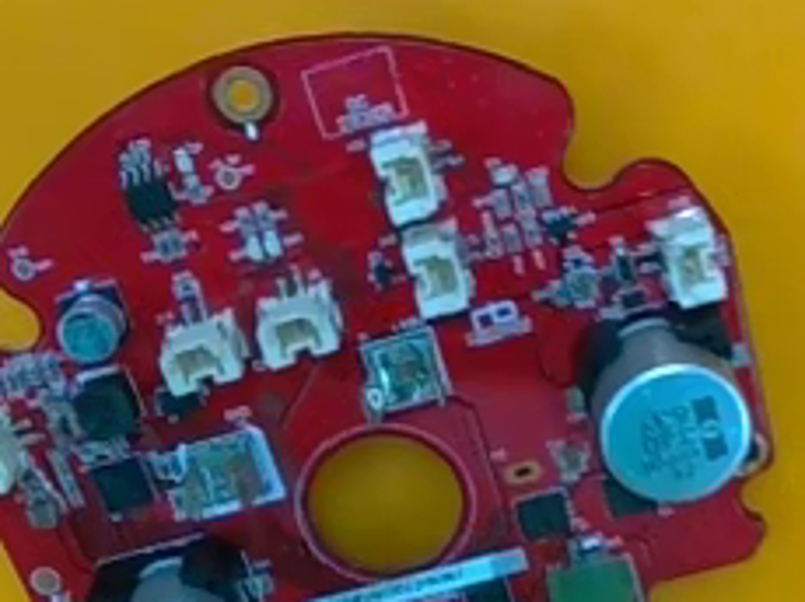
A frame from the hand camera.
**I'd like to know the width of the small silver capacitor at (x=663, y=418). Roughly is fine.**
approx. 18 mm

